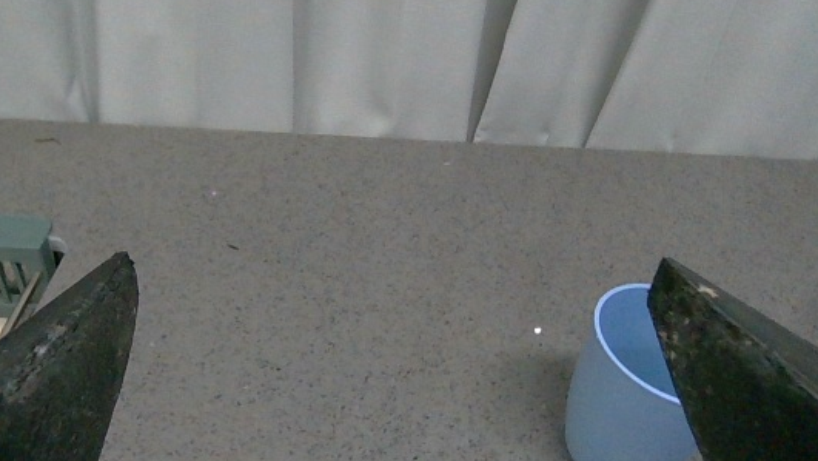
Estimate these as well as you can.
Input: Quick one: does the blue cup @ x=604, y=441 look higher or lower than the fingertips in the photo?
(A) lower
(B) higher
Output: (A) lower
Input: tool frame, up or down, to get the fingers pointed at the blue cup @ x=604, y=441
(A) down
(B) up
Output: (A) down
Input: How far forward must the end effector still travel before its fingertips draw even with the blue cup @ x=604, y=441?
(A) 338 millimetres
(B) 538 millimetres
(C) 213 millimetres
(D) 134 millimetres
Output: (D) 134 millimetres
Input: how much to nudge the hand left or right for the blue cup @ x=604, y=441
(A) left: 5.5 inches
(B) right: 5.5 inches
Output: (B) right: 5.5 inches
